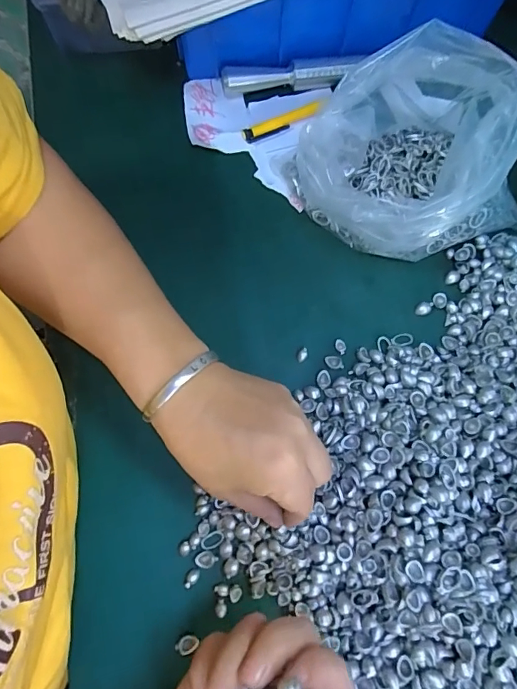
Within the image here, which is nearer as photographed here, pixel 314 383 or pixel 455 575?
pixel 455 575

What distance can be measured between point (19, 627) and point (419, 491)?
222mm

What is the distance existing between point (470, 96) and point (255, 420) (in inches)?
10.06

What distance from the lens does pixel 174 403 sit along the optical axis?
0.242 m

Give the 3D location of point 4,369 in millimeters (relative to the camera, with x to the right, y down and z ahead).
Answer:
(-107, 11, 189)

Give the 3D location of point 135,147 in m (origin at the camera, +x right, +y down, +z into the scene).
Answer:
(-0.104, -0.168, 0.376)

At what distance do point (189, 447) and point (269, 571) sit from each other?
114mm

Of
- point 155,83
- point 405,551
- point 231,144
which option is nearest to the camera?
point 405,551

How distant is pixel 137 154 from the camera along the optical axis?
374 millimetres

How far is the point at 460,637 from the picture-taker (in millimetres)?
260

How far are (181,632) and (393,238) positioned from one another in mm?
287

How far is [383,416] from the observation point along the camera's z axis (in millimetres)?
303

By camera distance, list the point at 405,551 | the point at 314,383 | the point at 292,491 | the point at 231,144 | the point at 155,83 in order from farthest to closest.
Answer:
the point at 155,83 → the point at 231,144 → the point at 314,383 → the point at 405,551 → the point at 292,491

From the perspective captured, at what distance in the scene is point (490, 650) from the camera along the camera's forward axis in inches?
10.30

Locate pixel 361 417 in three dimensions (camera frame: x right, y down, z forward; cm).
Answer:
(7.2, 5.1, 31.0)

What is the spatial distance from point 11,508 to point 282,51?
14.91 inches

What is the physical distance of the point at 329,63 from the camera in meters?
0.373

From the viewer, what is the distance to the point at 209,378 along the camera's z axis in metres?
0.251

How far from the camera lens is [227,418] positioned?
240 mm

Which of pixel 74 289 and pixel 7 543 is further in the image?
pixel 74 289

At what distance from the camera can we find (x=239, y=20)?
37.1 centimetres

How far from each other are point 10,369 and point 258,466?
0.124 m

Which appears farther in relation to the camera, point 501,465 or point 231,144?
point 231,144
